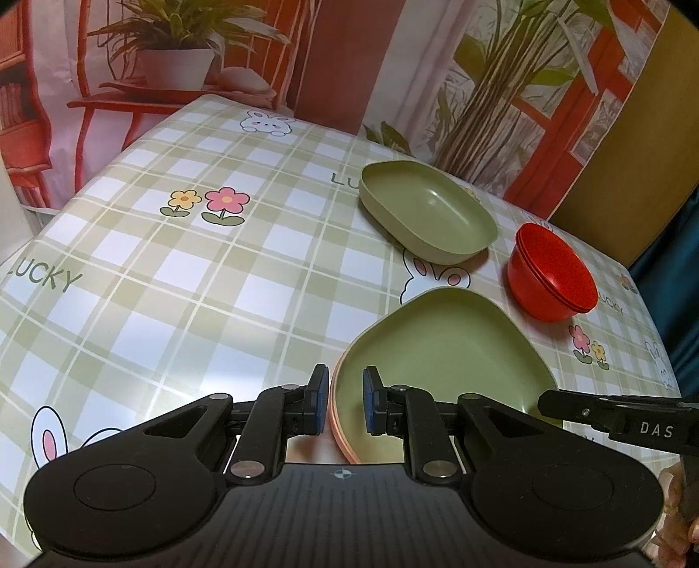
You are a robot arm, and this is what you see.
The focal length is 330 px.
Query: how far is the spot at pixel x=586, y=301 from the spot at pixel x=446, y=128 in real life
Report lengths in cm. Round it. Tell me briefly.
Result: Around 33cm.
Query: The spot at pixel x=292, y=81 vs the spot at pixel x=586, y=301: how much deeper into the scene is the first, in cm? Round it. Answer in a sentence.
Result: I'd say 15cm.
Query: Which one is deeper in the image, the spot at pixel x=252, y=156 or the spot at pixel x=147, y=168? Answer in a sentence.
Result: The spot at pixel x=252, y=156 is further away.
